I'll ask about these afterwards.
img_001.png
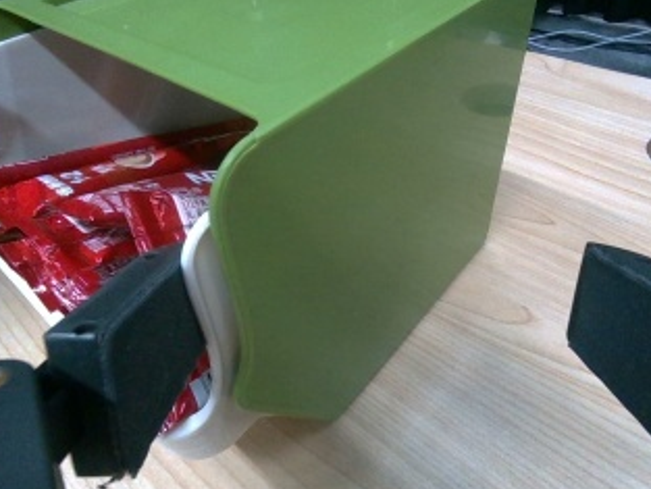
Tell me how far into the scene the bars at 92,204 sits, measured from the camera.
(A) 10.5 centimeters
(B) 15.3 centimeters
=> B
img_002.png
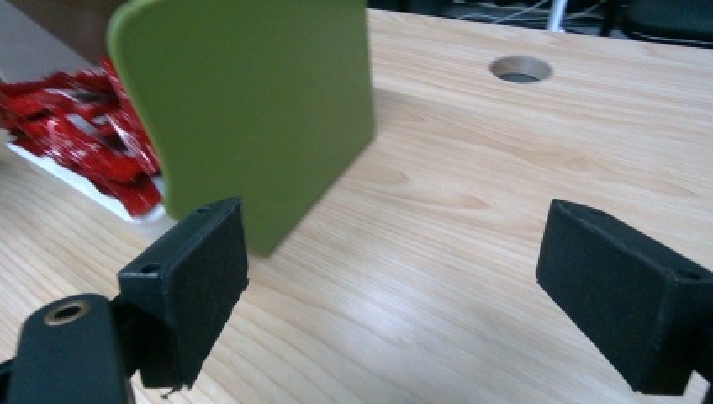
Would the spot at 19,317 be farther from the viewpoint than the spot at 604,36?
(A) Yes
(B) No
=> B
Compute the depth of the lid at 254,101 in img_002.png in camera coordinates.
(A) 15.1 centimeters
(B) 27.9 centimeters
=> A
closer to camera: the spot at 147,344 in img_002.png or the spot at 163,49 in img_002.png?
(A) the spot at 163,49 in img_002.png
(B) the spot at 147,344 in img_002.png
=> B
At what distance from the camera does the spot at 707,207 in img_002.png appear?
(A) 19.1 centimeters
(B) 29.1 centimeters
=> A
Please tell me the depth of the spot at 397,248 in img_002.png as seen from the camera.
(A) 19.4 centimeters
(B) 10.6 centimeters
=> A
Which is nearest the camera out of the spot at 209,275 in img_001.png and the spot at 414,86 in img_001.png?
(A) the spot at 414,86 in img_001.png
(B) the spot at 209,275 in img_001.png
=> B
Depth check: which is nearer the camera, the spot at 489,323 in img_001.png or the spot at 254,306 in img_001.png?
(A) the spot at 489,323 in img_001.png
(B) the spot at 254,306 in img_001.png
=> B
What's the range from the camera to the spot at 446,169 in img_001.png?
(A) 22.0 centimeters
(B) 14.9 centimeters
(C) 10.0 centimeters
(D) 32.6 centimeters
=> B
